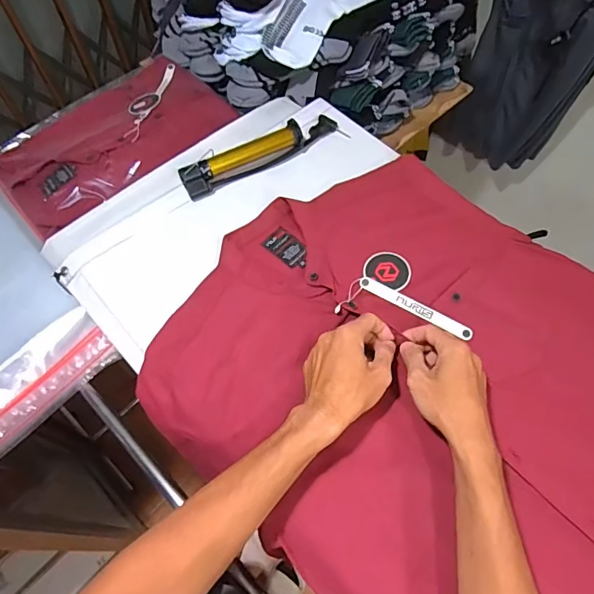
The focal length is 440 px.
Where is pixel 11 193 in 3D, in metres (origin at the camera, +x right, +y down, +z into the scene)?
(-0.457, -0.166, 0.708)

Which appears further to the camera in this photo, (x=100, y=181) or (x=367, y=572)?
(x=100, y=181)

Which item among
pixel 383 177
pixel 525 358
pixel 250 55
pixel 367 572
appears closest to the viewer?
pixel 367 572

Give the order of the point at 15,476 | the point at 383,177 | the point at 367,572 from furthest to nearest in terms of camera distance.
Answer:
the point at 15,476 → the point at 383,177 → the point at 367,572

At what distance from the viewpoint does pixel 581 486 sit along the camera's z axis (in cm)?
45.3

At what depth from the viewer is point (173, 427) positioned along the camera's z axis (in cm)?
48.9

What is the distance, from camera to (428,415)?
424mm

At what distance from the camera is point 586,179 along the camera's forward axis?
4.518 feet

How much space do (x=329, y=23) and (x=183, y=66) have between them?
0.27 m

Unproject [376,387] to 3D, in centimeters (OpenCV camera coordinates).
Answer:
(8.0, 9.0, 44.2)

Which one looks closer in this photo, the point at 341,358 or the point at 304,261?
the point at 341,358

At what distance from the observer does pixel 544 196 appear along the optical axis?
1474 mm

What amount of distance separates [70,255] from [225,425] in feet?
1.02

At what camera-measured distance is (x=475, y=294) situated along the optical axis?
21.25 inches

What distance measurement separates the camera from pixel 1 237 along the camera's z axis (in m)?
0.70

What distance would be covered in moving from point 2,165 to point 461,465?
2.619ft

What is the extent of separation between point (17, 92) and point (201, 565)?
1606 mm

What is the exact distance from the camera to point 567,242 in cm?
149.1

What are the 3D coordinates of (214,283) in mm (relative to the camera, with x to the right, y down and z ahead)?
(-102, -17, 546)

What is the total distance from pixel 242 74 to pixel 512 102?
831 millimetres

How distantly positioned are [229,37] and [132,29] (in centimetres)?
106.8

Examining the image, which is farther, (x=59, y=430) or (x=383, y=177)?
(x=59, y=430)

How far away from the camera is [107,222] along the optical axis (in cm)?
59.7
